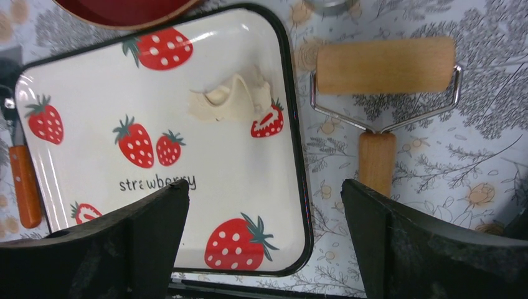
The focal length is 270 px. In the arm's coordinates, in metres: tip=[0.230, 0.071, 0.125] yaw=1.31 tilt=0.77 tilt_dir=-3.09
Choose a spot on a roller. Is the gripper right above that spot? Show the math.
Roller: pixel (408, 65)
Spot straight below the gripper: (300, 155)
Gap right in the image ≈ 0.081 m
Gap up in the image ≈ 0.072 m
Image right, in the arm's axes = (cos(yaw), sin(yaw)) = (cos(1.31), sin(1.31)) = (0.258, 0.966)
Image up, in the arm's axes = (-sin(yaw), cos(yaw)) = (-0.966, 0.258)
Move = gap right × image right + gap up × image up = 0.081 × (0.258, 0.966) + 0.072 × (-0.966, 0.258) = (-0.049, 0.097) m
Target = tip + move = (0.230, 0.071) + (-0.049, 0.097) = (0.181, 0.168) m
Length of the move = √((-0.049)² + 0.097²) = 0.109 m
Lined up (within 0.02 m)? 0.109 ≥ 0.02, so no
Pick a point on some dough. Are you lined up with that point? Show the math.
Dough: pixel (239, 99)
Spot straight below the gripper: (300, 155)
Gap right in the image ≈ -0.054 m
Gap up in the image ≈ 0.052 m
Image right, in the arm's axes = (cos(yaw), sin(yaw)) = (cos(1.31), sin(1.31)) = (0.258, 0.966)
Image up, in the arm's axes = (-sin(yaw), cos(yaw)) = (-0.966, 0.258)
Move = gap right × image right + gap up × image up = -0.054 × (0.258, 0.966) + 0.052 × (-0.966, 0.258) = (-0.064, -0.039) m
Target = tip + move = (0.230, 0.071) + (-0.064, -0.039) = (0.166, 0.032) m
Length of the move = √((-0.064)² + (-0.039)²) = 0.075 m
Lined up (within 0.02 m)? 0.075 ≥ 0.02, so no
